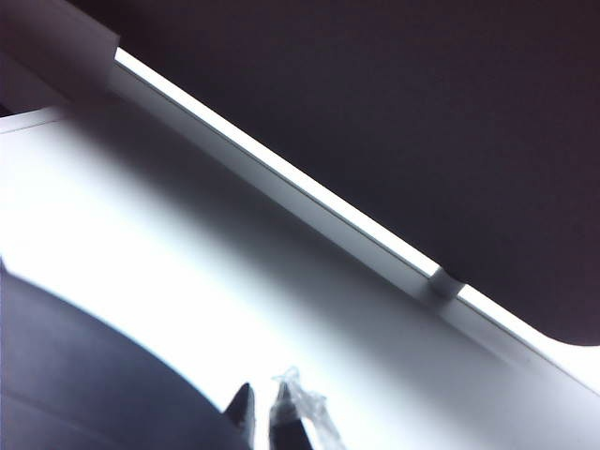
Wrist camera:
The 3D distance between the spot at x=354, y=310 and the spot at x=80, y=39 comes to 31.8 cm.
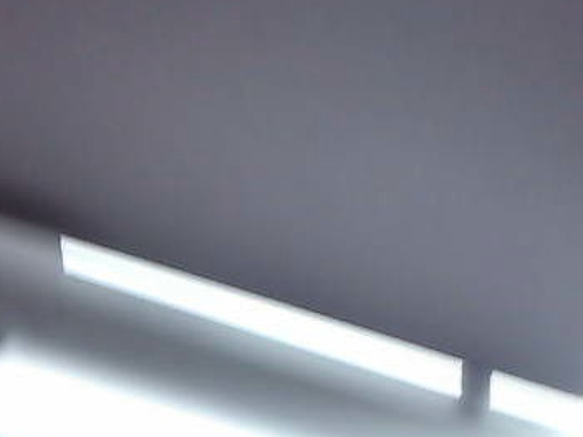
The 3D distance between the spot at x=552, y=12 and the spot at x=171, y=50 comes to 22.7 cm.
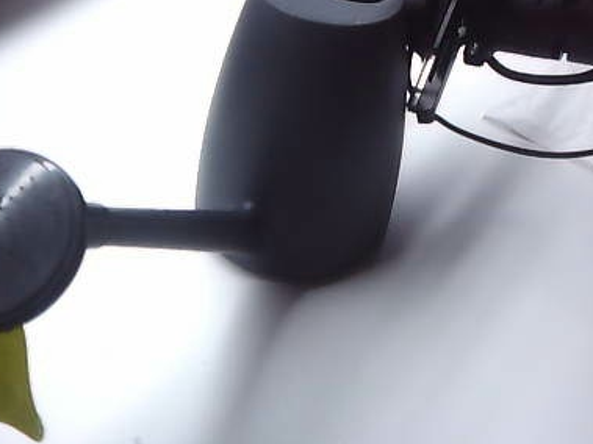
The 3D distance between the spot at x=546, y=21 and the spot at x=465, y=374 comes to 21.1 cm.
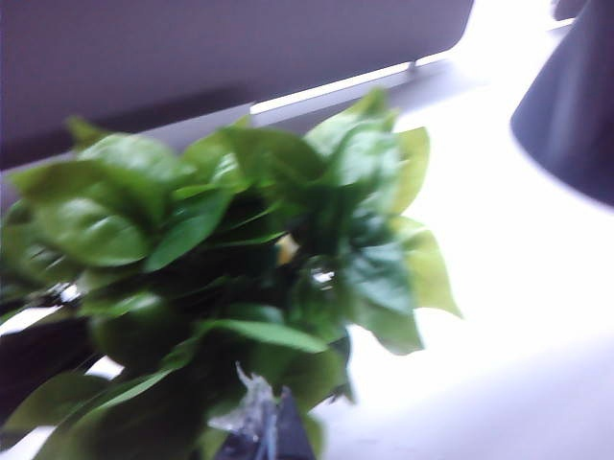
The 3D distance between the spot at x=458, y=346 and the spot at x=547, y=373 comes to 8.6 cm.
